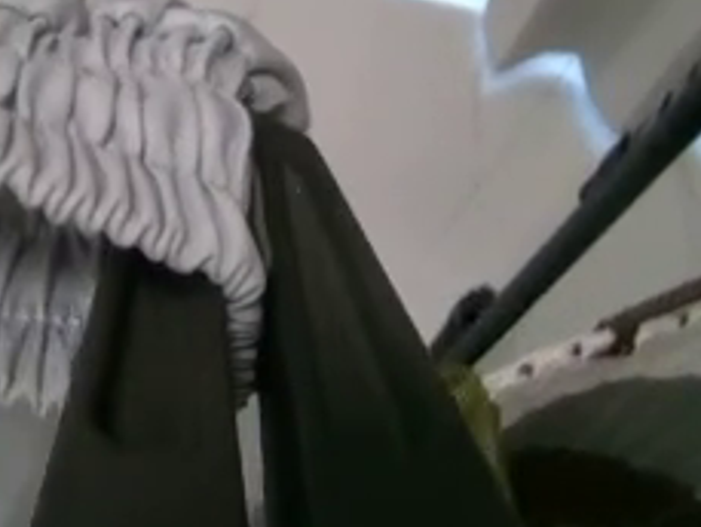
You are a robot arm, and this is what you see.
Q1. distance camera the point at column 583, row 246
[A] 22 cm
[B] 134 cm
[C] 73 cm
[D] 40 cm
A1. [C]

Q2. How much is the distance from the point at column 564, row 243 to the point at column 518, row 176?
[A] 58 cm
[B] 12 cm
[C] 27 cm
[D] 6 cm
A2. [A]

Q3. Which object lies further away from the lens, the point at column 693, row 461 or the point at column 564, row 243?
[A] the point at column 693, row 461
[B] the point at column 564, row 243
A3. [A]

Q4. Is it more than 300 cm from the camera to the point at column 518, row 176?
[A] Yes
[B] No
A4. [B]

Q5. what depth is the point at column 647, row 75 at
[A] 201 cm
[B] 82 cm
[C] 128 cm
A5. [C]

Q6. From this vantage point, how far off is the point at column 528, row 108?
[A] 64 cm
[B] 30 cm
[C] 287 cm
[D] 136 cm
A6. [D]

